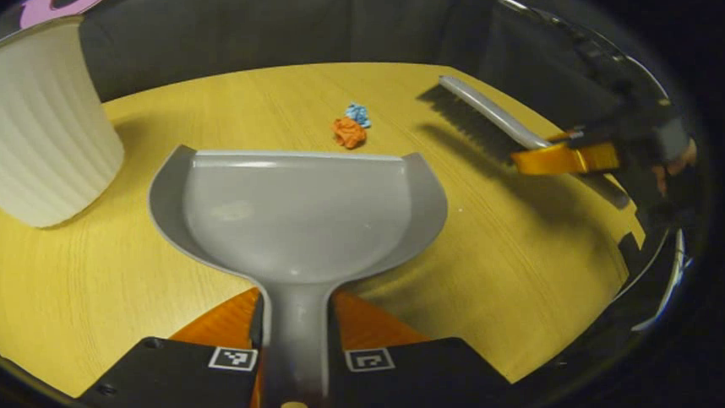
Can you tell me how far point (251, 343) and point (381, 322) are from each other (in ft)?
0.179

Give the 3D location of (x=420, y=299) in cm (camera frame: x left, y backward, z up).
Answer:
(-4.0, -16.3, -7.0)

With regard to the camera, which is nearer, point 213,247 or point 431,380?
point 431,380

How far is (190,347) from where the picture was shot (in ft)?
0.205

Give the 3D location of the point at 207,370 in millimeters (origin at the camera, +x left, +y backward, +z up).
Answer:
(41, -54, -57)

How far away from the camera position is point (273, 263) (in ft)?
0.490

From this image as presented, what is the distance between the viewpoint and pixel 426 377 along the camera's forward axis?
6.2cm

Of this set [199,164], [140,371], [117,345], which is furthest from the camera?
[199,164]

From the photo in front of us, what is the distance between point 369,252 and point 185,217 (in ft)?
0.410

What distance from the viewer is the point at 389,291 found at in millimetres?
164

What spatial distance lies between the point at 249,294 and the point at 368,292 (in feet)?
0.244

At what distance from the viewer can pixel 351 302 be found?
0.401ft

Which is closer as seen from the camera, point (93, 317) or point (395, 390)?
point (395, 390)

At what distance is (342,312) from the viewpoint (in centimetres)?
11.4

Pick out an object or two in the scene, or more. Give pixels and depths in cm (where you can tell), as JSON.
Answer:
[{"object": "white ribbed garbage bin", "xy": [24, 126]}, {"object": "grey dustpan", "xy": [295, 214], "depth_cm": 17.4}]

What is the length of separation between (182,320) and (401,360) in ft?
0.422

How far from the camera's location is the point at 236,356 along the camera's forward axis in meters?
0.065

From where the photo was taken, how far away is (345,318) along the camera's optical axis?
10.8 cm
